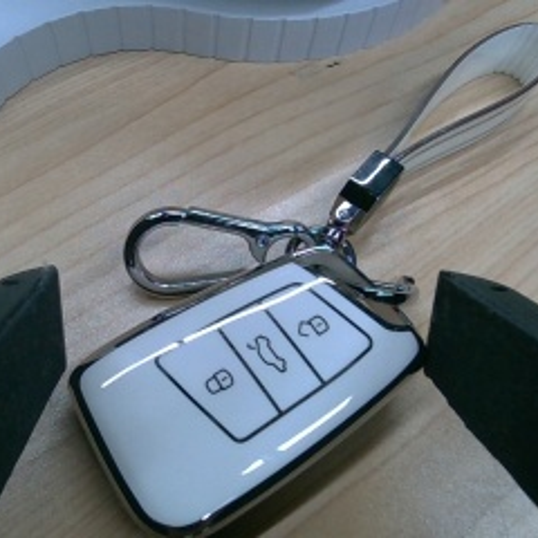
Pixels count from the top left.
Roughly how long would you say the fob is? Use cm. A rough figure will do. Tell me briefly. Around 6 centimeters long.
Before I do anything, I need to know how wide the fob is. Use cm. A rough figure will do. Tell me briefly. Around 4 centimeters, I'd say.
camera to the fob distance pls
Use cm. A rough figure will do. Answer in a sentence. I'd say 9 centimeters.
